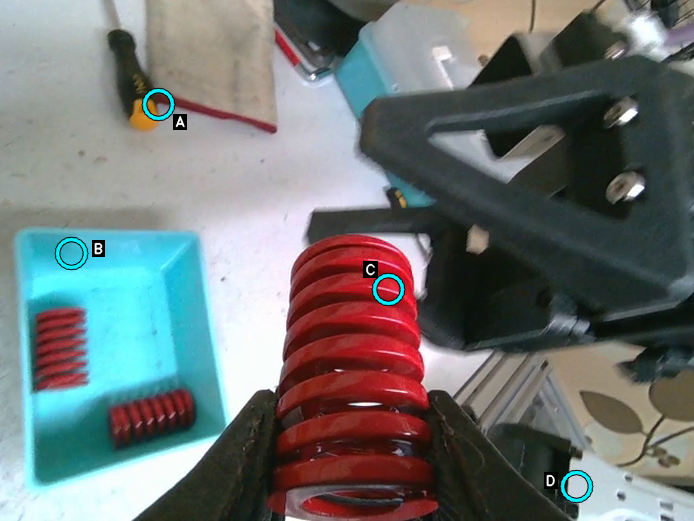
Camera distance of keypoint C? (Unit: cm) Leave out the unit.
9.5
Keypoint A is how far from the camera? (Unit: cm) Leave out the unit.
40.3
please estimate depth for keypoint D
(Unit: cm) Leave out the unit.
30.0
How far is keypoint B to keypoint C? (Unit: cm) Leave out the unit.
27.3
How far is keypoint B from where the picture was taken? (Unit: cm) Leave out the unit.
28.2
